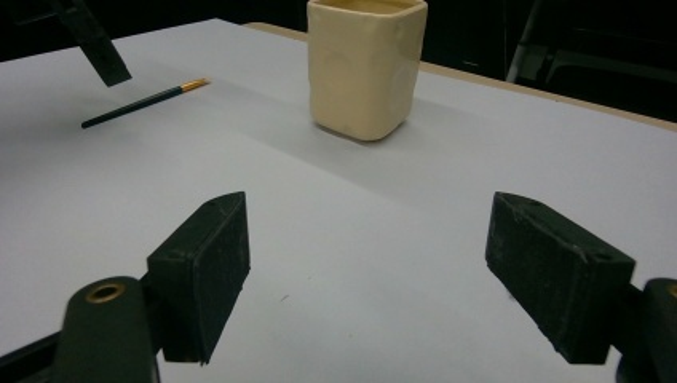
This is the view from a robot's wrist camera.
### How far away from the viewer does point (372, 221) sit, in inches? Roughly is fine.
Roughly 10 in.

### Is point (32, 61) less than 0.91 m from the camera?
Yes.

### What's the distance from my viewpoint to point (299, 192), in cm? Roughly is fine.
Roughly 26 cm.

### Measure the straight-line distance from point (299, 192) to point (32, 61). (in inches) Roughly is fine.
Roughly 18 in.

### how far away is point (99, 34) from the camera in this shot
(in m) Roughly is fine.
Roughly 0.29 m.

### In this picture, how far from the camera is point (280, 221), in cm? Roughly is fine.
Roughly 24 cm.

